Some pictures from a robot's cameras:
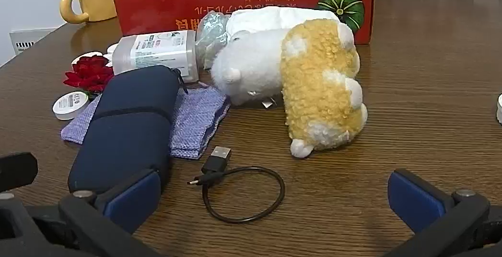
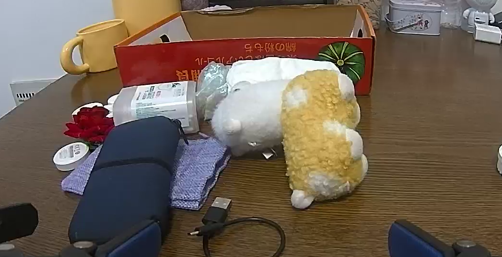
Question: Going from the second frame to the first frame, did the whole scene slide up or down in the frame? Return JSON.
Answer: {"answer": "up"}

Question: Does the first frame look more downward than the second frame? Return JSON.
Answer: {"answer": "yes"}

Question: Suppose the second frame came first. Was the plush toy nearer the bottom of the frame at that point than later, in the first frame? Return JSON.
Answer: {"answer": "yes"}

